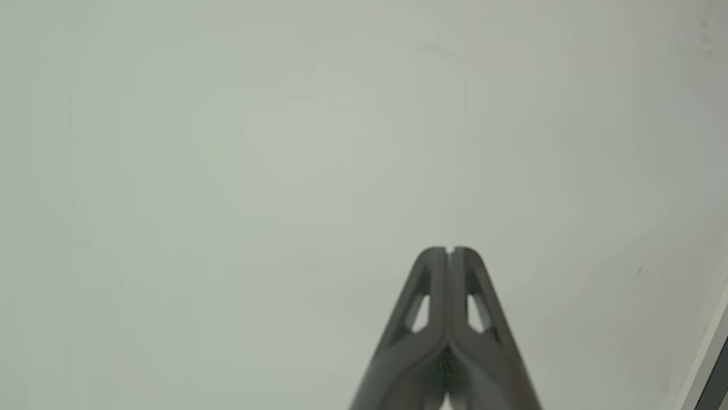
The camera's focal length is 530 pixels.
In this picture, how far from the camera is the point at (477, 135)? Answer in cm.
57.1
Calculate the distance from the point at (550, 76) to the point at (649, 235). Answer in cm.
23.6
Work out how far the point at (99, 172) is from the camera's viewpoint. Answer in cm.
64.6
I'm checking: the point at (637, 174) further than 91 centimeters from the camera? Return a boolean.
False
